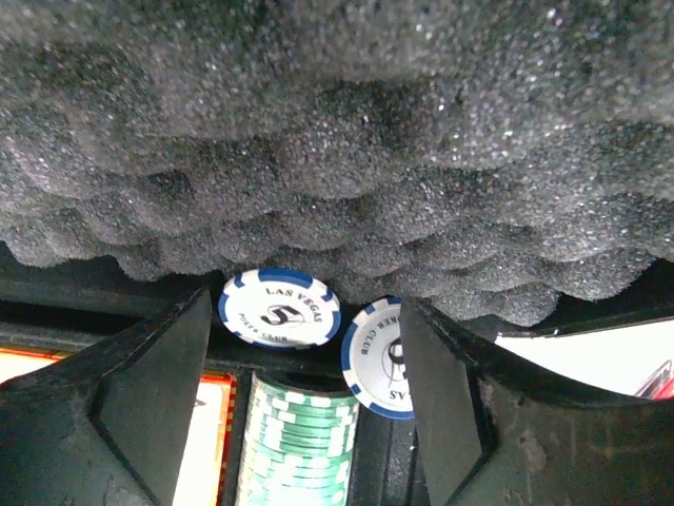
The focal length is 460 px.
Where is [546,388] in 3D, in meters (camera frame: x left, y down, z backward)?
(-0.034, 0.022, -0.076)

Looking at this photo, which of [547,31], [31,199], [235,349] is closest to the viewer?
[547,31]

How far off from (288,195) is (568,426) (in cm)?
6.0

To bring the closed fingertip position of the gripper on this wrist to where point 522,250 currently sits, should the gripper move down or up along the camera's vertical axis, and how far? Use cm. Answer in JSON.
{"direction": "up", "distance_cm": 1.8}

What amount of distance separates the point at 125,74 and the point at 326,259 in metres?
0.077

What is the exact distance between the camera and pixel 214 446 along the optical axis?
16.3cm

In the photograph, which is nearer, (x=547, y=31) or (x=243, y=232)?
(x=547, y=31)

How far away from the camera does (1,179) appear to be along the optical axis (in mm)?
94

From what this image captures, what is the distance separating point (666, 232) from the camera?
8.5 cm

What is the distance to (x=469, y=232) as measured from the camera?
4.13 inches

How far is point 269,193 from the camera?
85mm

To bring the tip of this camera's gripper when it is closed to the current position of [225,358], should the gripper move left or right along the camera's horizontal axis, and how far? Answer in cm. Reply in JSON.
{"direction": "left", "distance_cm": 2.5}

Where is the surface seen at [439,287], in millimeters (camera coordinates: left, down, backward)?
(-30, 10, -137)

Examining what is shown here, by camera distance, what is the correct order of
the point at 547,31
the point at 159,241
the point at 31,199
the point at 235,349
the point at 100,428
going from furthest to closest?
the point at 235,349, the point at 159,241, the point at 31,199, the point at 100,428, the point at 547,31

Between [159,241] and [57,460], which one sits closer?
[57,460]

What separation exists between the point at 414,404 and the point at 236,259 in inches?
2.53

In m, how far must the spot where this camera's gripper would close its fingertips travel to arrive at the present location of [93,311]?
0.071

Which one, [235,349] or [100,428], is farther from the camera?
[235,349]

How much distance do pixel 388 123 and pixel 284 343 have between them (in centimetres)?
10.5

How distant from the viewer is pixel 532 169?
0.073 meters

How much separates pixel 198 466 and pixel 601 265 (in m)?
0.145

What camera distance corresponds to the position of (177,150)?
7.4cm

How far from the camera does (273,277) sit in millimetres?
133

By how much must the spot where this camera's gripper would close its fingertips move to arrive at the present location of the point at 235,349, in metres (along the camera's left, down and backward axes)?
(0.023, 0.015, -0.004)

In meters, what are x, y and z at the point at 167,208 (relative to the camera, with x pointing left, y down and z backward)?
(0.037, -0.010, -0.099)

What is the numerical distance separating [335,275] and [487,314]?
54 mm

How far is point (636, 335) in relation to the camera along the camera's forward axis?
0.682ft
